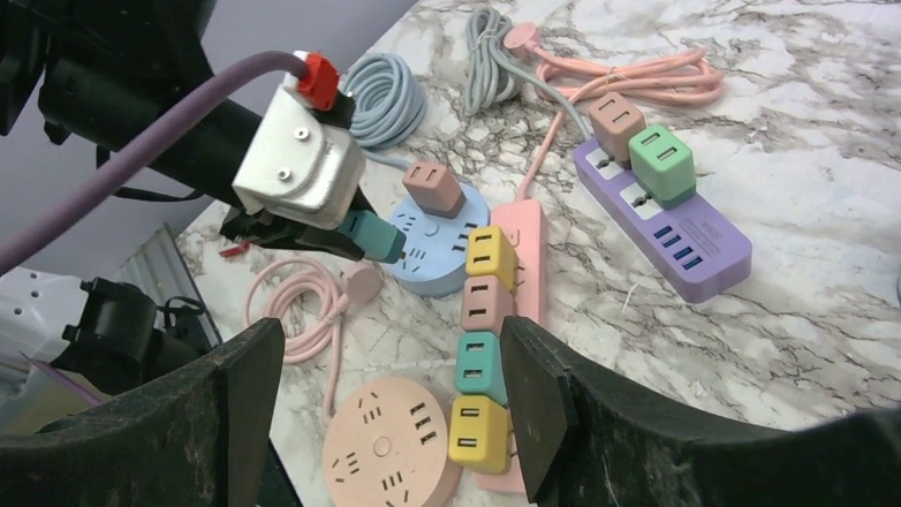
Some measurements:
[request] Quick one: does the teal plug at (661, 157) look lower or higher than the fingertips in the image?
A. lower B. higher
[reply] B.
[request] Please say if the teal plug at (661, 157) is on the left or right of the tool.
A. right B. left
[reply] A.
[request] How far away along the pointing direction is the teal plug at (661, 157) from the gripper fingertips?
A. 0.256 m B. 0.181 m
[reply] B.
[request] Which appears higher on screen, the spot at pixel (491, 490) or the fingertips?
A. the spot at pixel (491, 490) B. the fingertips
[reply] B.
